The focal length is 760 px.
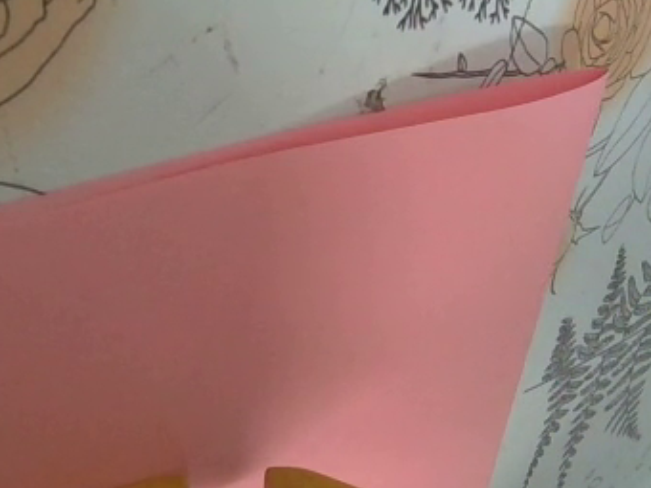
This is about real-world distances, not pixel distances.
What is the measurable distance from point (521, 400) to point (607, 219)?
3.9 cm

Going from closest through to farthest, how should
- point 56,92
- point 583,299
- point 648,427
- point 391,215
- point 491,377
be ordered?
1. point 56,92
2. point 391,215
3. point 491,377
4. point 583,299
5. point 648,427

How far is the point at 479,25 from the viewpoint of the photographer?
9.6 cm

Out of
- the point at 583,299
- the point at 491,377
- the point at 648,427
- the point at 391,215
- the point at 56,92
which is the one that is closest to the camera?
the point at 56,92

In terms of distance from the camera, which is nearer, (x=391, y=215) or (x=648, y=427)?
(x=391, y=215)

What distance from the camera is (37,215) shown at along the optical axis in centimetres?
6.1

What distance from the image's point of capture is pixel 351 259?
0.09 m

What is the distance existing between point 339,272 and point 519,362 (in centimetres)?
6.2

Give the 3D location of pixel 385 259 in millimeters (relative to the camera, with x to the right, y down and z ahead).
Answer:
(7, 2, 99)

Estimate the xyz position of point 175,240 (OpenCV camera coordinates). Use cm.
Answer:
(-1.5, 0.0, 7.3)

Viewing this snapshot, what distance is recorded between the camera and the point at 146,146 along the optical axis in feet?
0.22

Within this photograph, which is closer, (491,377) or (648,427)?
(491,377)

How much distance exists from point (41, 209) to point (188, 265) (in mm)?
18

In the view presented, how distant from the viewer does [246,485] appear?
9.9 centimetres

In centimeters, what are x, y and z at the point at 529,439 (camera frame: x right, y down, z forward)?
(4.3, 4.2, 17.1)

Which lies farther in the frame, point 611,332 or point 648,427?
point 648,427

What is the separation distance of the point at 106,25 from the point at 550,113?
71 mm

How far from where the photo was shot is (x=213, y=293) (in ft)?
0.26

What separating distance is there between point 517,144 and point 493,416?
58 millimetres

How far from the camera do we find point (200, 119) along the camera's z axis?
0.07m

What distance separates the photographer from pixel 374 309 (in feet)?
0.33

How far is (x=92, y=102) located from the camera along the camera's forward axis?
6.2cm
